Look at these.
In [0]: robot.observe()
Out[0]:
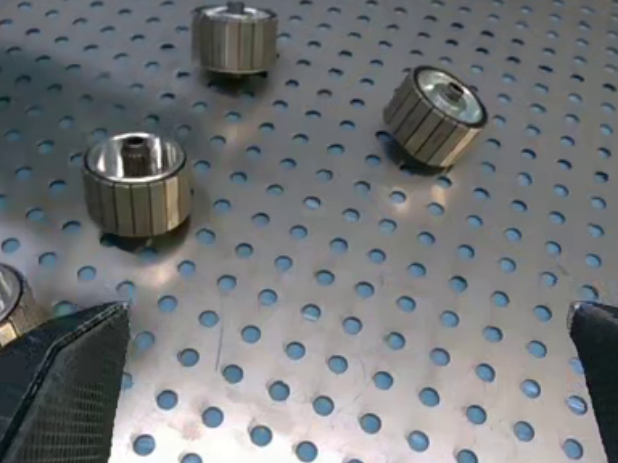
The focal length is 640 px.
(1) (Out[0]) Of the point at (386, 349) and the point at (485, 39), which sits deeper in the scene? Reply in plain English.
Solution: Measured from the camera, the farther of the point at (386, 349) and the point at (485, 39) is the point at (485, 39).
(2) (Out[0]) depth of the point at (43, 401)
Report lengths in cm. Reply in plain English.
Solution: Seen from the camera, the point at (43, 401) lies at a depth of 6.6cm.
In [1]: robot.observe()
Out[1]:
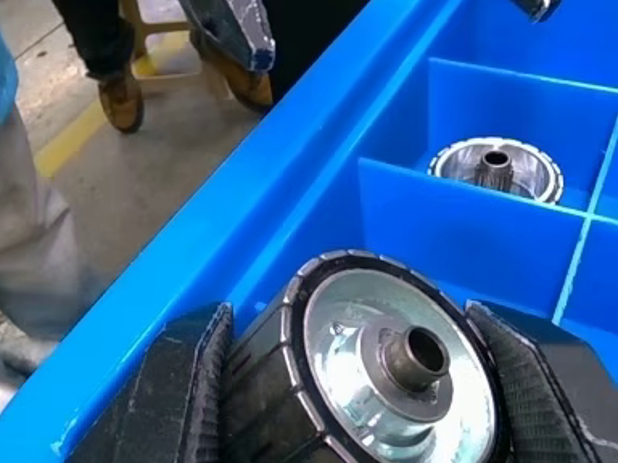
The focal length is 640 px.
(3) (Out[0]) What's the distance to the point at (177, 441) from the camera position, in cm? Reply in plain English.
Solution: Measured from the camera, the point at (177, 441) is 18.2cm away.
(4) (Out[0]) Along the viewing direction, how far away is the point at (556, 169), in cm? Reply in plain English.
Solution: The distance from the camera to the point at (556, 169) is 26.6cm.
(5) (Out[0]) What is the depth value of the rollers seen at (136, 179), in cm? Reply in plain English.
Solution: The camera is separated from the rollers seen at (136, 179) by 20.0cm.
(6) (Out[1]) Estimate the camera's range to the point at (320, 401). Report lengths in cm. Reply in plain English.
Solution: The distance from the camera to the point at (320, 401) is 7.1cm.
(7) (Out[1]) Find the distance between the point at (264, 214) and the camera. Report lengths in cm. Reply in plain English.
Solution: Relative to the camera, the point at (264, 214) sits at a depth of 13.5cm.
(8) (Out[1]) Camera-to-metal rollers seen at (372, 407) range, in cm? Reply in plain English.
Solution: Measured from the camera, the metal rollers seen at (372, 407) are 7.4cm away.
